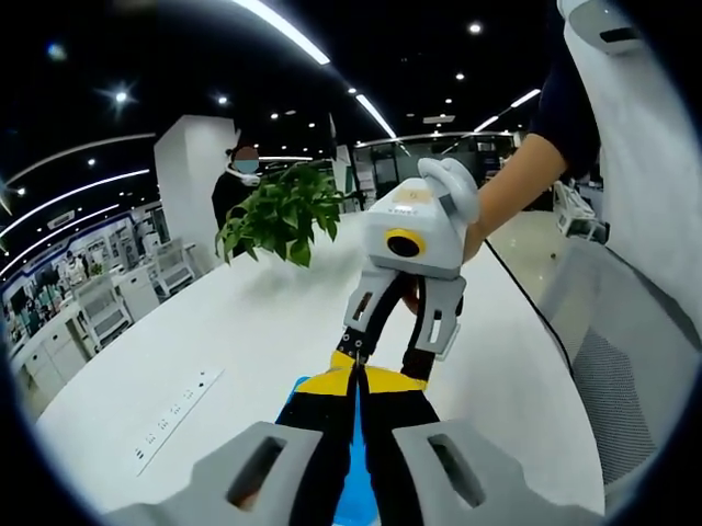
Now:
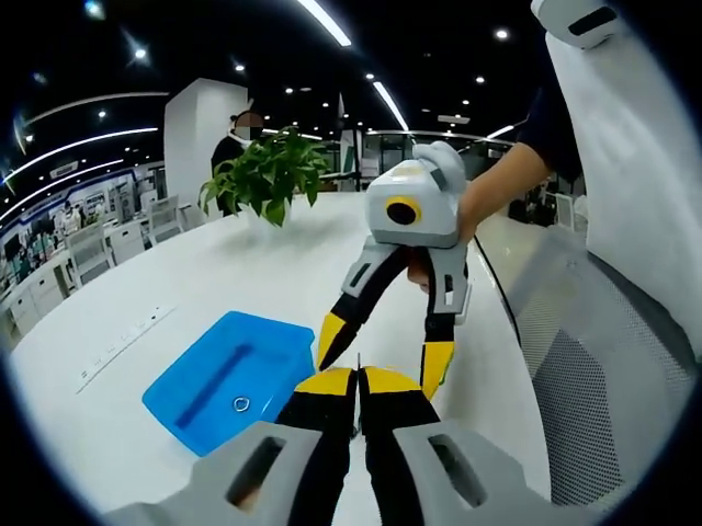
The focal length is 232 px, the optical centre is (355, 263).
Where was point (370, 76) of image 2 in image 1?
[352, 90]
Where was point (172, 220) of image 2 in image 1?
[179, 262]
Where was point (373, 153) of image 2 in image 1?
[365, 166]
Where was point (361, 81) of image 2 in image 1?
[344, 97]
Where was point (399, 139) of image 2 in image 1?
[389, 148]
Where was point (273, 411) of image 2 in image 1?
hidden
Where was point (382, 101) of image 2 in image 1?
[366, 113]
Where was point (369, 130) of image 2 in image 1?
[357, 144]
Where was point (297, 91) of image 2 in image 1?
[283, 115]
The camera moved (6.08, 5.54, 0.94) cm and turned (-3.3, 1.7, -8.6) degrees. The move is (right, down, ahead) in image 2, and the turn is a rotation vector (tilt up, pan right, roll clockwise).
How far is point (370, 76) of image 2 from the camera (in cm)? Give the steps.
Same point in image 1: (352, 90)
Lens distortion: too large to triangulate
Estimated depth ≈ 309.8 cm
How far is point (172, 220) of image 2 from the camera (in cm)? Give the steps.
Same point in image 1: (179, 262)
Lens distortion: too large to triangulate
Estimated depth ≈ 210.9 cm
